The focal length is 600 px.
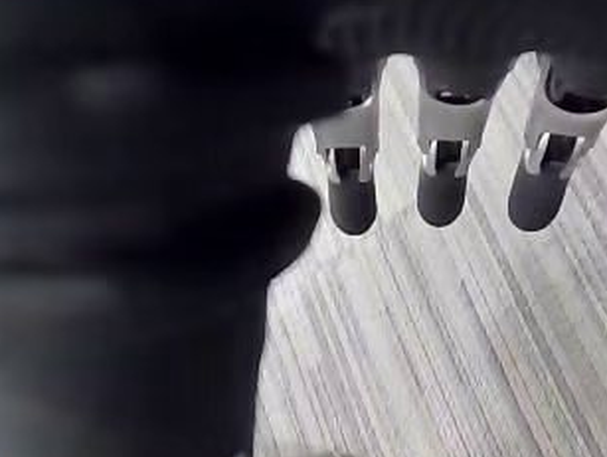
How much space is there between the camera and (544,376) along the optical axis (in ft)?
1.91

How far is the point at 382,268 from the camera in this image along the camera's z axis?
0.72 m

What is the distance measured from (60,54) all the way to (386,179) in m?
0.71

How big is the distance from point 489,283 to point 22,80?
63.3cm

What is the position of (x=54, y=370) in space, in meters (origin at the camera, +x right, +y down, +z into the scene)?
(-0.026, 0.015, 0.063)

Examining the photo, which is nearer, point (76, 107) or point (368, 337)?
point (76, 107)

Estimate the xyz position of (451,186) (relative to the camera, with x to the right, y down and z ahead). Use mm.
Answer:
(43, -12, 176)

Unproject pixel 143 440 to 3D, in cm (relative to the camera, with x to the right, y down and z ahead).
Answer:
(-1.9, 2.5, 7.0)

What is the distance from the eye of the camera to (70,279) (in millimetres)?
60

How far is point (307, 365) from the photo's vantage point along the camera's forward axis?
2.459 ft

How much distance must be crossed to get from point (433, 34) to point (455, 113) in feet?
0.18

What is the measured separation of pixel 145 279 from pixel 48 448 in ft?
0.08

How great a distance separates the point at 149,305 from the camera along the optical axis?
6.3 centimetres

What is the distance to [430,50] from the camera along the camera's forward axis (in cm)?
8.0

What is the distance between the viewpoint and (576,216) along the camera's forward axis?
604 millimetres

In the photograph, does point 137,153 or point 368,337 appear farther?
point 368,337

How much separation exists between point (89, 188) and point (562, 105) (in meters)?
0.10

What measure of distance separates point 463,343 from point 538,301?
9.2cm

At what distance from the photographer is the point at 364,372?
2.298 feet

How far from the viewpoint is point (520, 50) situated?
8.8cm

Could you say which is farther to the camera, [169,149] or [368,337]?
[368,337]
